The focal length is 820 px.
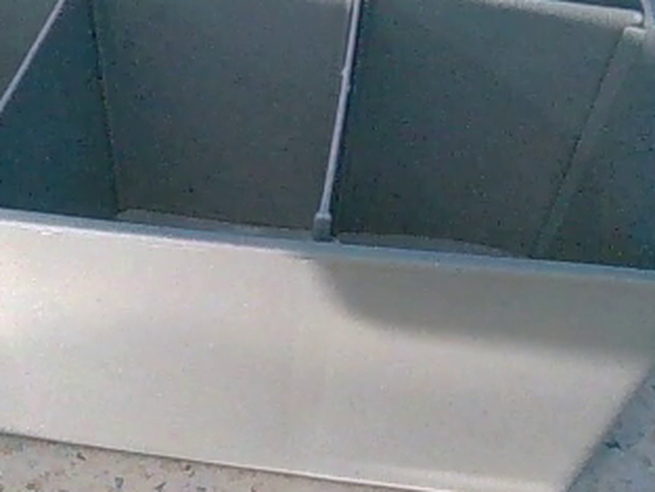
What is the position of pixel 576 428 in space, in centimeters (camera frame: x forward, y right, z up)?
(15.5, 4.6, -3.4)

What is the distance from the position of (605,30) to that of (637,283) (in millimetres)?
76

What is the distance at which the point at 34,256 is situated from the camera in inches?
5.02

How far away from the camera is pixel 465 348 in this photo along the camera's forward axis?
5.45 inches

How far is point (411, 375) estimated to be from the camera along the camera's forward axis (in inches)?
5.74

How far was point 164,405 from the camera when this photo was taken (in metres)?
0.161

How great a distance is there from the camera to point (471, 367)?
0.142 m

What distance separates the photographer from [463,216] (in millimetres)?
221

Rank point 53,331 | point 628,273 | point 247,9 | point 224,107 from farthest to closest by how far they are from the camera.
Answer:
point 224,107
point 247,9
point 53,331
point 628,273

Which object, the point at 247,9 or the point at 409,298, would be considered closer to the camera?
the point at 409,298

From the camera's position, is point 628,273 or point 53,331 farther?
point 53,331

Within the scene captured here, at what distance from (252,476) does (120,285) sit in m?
0.070

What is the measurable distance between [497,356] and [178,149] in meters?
0.106

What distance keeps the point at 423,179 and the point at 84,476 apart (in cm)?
11.0

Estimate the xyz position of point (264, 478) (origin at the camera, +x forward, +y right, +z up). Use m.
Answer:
(0.182, -0.014, -0.052)

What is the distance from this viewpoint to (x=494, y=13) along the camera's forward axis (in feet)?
0.580

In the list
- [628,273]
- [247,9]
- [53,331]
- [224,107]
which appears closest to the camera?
[628,273]

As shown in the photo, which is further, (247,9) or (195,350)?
(247,9)

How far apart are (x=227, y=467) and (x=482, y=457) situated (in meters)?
0.057

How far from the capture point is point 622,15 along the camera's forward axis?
0.177 metres

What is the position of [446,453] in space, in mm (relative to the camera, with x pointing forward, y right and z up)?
(167, 24, -42)

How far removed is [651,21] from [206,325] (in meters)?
0.114

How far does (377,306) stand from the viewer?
0.430 ft
